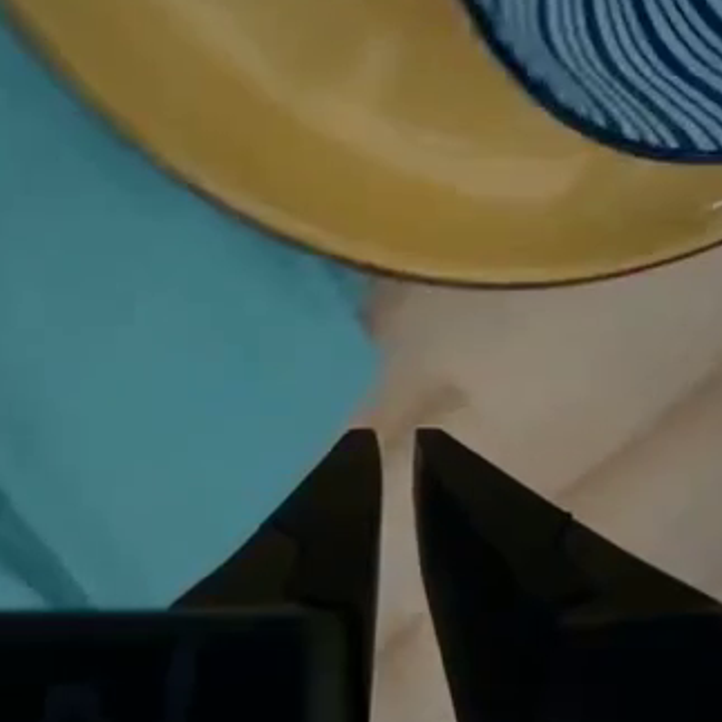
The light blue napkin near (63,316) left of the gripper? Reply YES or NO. YES
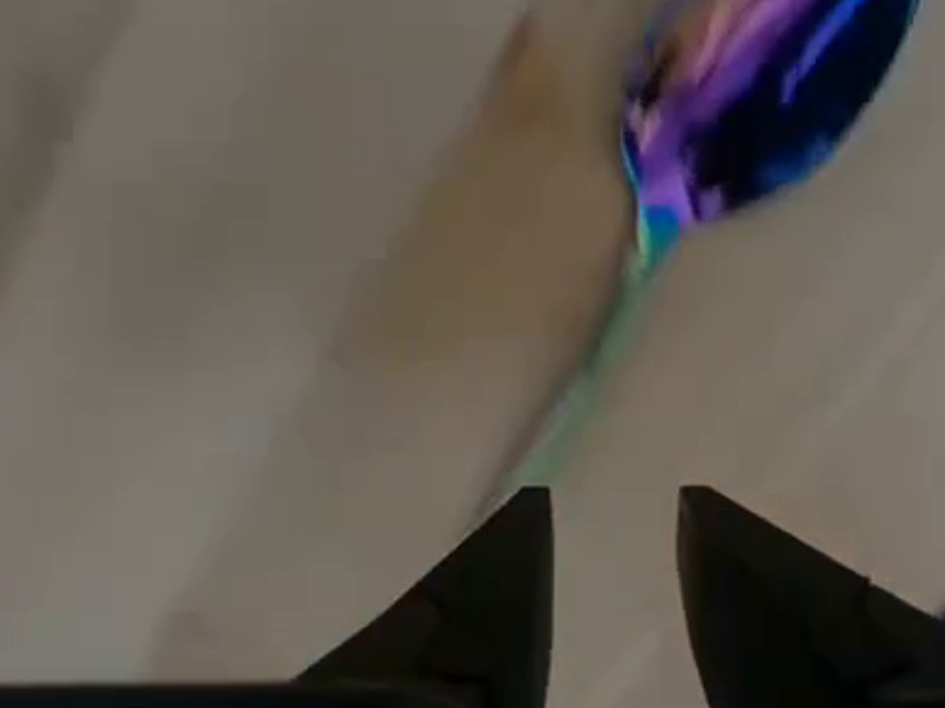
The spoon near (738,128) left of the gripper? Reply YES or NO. NO
